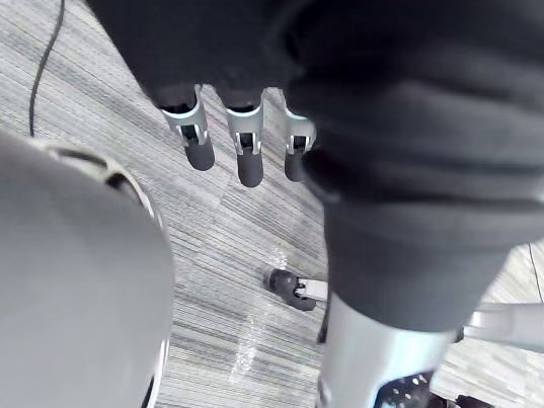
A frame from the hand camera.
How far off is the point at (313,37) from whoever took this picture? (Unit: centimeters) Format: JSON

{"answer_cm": 6.2}

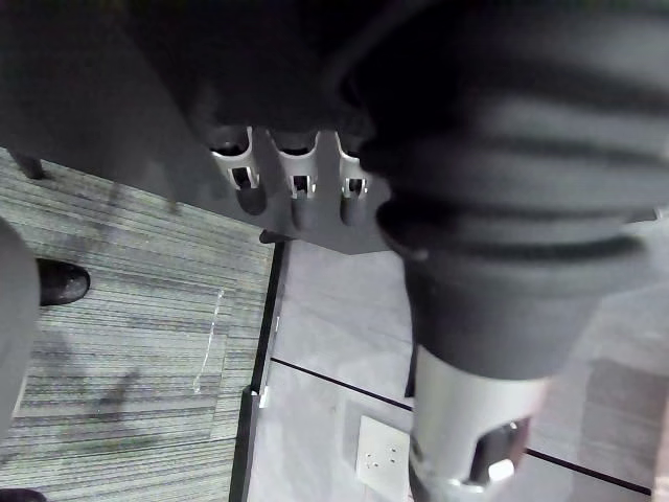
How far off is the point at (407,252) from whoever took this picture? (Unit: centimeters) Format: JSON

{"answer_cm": 7.6}

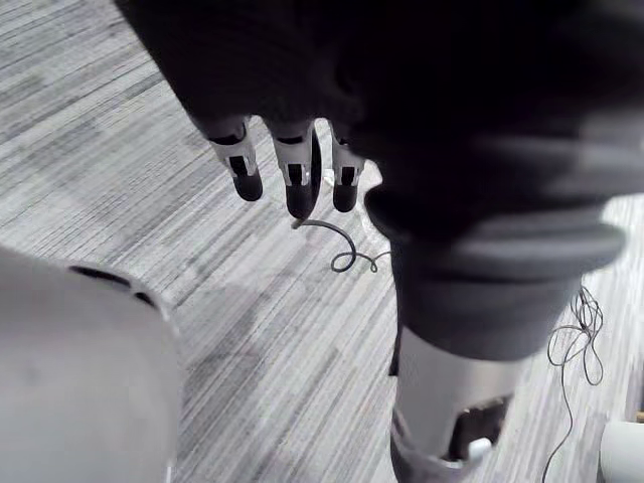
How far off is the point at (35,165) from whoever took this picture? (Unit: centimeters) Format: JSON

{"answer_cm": 50.0}

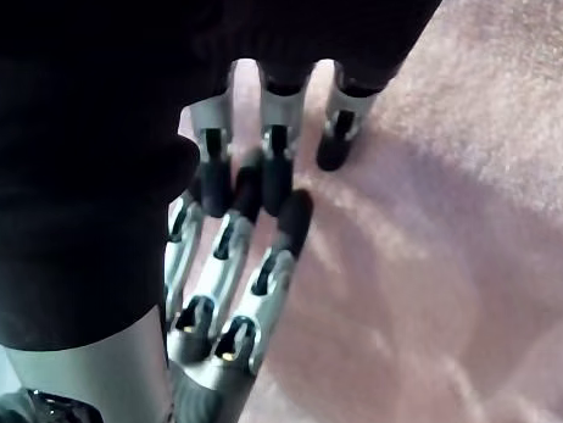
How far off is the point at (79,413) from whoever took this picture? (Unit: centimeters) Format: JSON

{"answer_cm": 9.4}

